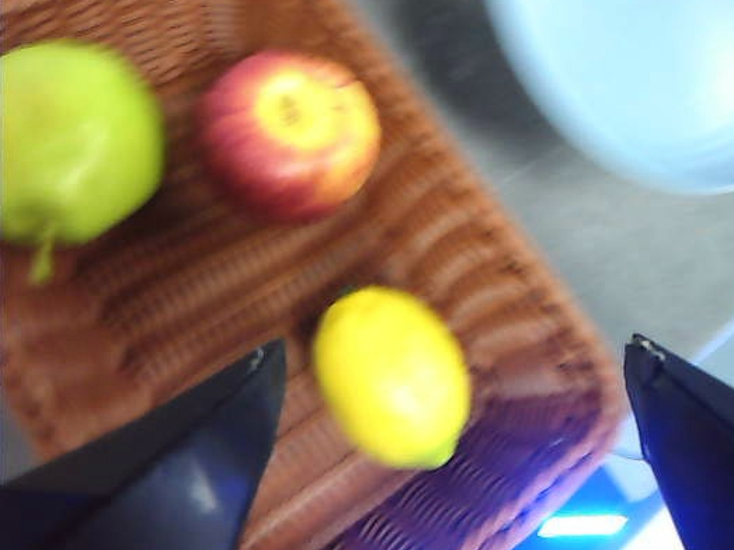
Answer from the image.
<question>wrist cam: the green pear-like fruit above or below the jaws' center line, how far
(Unit: millimetres)</question>
<answer>29 up</answer>
<question>What move do the gripper fingers need, in their own frame, to reach the lemon at (389, 368) in millimetres?</question>
<answer>27 left, 68 down, 102 forward</answer>
<question>How much approach distance remains between the fingertips and the green pear-like fruit in millimetres? Digits only.</question>
<answer>118</answer>
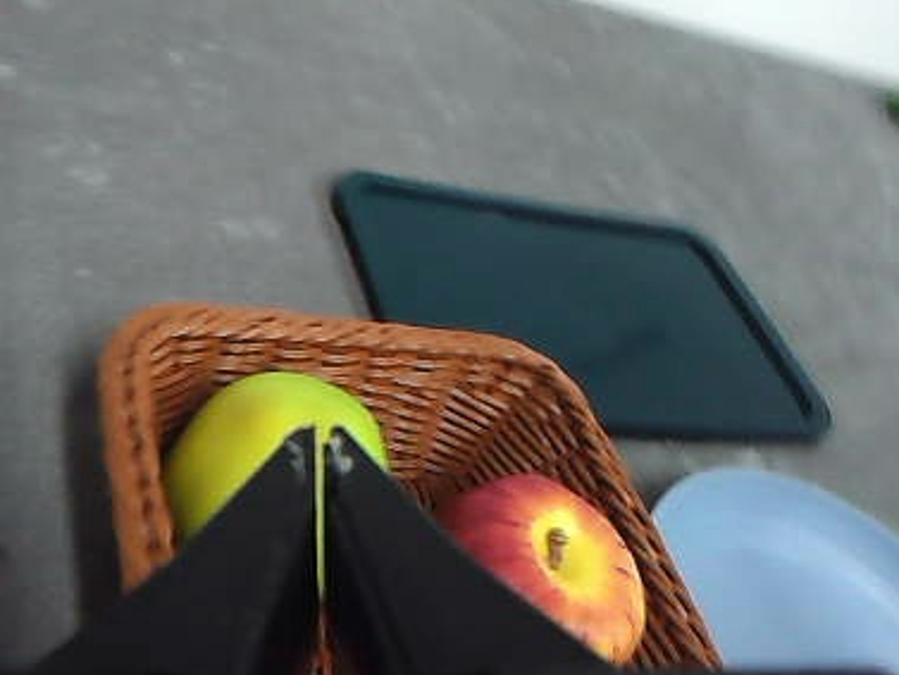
<question>wrist cam: the plate at (797, 578) above or below the jaws' center line, how far
(Unit: millimetres)</question>
<answer>246 down</answer>
<question>How much approach distance remains between the fingertips and the brown wicker basket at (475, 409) in millimetres? Digits only.</question>
<answer>270</answer>
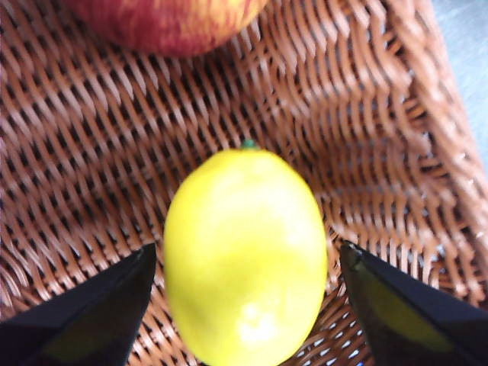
<question>wrist cam: the brown wicker basket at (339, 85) above or below the jaws' center line, how far
(Unit: millimetres)</question>
<answer>60 up</answer>
<question>How much approach distance remains between the fingertips and the brown wicker basket in millimetres? Digits only.</question>
<answer>20</answer>
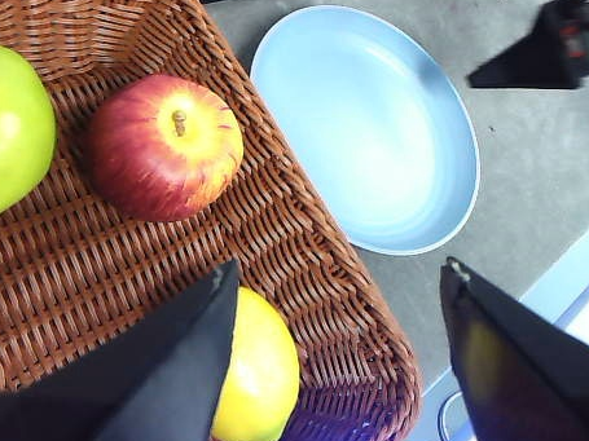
<question>wrist cam: the lemon above or below the jaws' center line, how far
(Unit: millimetres)</question>
<answer>3 down</answer>
<question>How much approach distance remains between the fingertips and the brown wicker basket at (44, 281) in millimetres? Digits only.</question>
<answer>133</answer>
